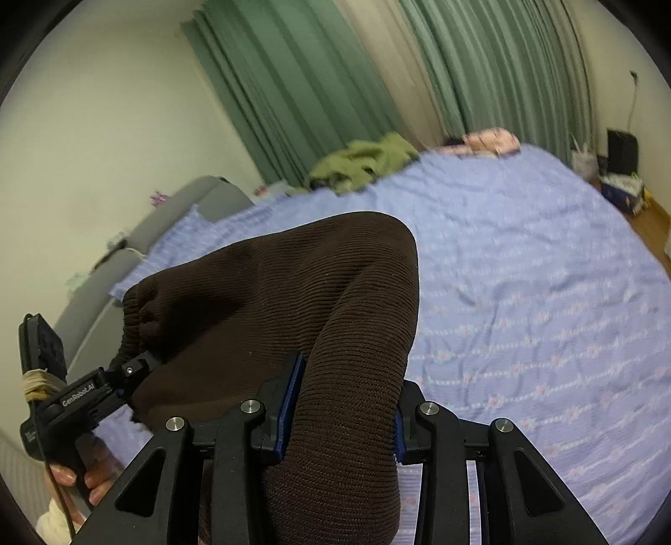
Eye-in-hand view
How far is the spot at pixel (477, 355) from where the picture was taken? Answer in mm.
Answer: Roughly 384 millimetres.
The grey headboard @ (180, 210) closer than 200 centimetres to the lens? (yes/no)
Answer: Yes.
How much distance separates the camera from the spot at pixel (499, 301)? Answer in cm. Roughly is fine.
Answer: 44 centimetres or so.
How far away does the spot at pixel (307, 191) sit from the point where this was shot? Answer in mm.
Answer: Approximately 1396 millimetres.
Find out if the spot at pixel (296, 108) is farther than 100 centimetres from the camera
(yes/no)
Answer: Yes.
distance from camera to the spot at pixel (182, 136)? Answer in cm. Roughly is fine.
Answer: I'd say 145 centimetres.
